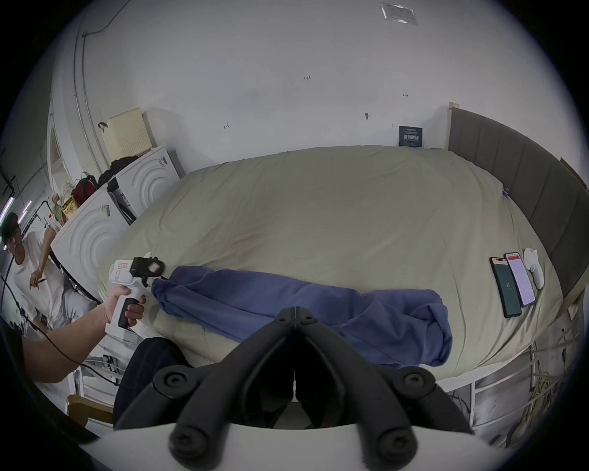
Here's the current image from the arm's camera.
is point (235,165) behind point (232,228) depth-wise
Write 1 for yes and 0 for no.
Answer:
1
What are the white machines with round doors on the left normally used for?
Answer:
Washing or drying clothes
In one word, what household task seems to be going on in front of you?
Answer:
Folding
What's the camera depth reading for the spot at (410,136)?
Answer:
35 inches
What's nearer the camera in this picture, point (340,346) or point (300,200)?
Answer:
Point (340,346)
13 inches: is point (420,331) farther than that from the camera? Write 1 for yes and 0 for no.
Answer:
0
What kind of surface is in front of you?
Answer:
It is a bed covered with a pale green sheet.
